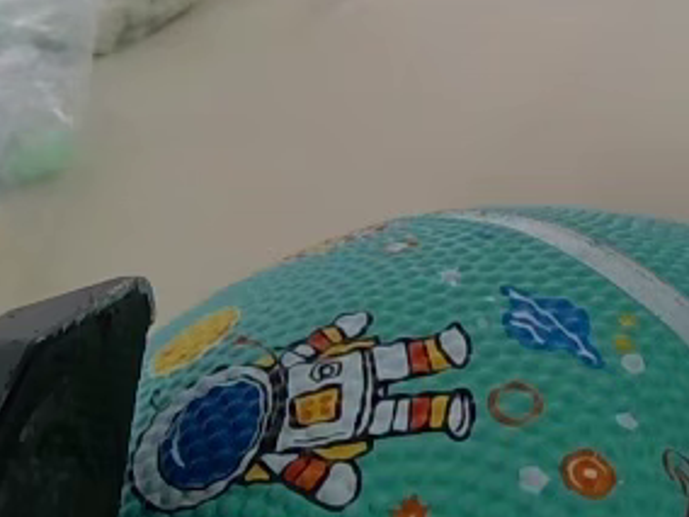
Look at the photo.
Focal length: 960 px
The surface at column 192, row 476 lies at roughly 3.5 inches from the camera.
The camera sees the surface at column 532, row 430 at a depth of 3.2 inches.
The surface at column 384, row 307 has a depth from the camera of 3.9 inches.
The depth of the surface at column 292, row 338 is 3.9 inches.
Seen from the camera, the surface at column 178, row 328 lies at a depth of 4.5 inches.
